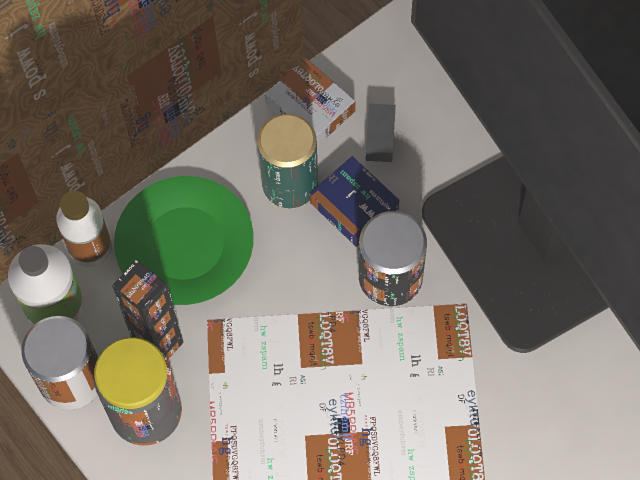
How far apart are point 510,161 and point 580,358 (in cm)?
24.3

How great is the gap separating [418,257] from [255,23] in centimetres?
95.0

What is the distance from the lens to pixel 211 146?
76.22 inches

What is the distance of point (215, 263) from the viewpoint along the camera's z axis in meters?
1.874

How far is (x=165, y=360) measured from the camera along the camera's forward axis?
169.7 centimetres

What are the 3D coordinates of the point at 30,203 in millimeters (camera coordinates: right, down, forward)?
(-456, -57, 2560)

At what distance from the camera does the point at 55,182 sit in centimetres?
256.3

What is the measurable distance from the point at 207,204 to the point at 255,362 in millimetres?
200

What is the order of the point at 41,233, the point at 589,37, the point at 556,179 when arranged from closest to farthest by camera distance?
the point at 556,179 < the point at 589,37 < the point at 41,233

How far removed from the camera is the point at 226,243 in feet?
6.174

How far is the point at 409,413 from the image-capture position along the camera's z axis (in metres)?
1.806

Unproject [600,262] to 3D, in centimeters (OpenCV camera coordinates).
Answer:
(28.6, 2.3, 166.0)

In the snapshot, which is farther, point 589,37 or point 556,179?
point 589,37

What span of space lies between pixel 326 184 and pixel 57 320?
0.356m

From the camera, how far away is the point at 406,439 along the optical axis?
1.795 meters

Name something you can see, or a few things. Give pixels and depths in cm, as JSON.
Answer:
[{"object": "can", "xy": [61, 361], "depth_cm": 172.0}, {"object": "block", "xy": [380, 132], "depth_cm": 191.1}]

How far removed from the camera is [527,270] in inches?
73.19

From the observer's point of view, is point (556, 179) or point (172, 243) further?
point (172, 243)
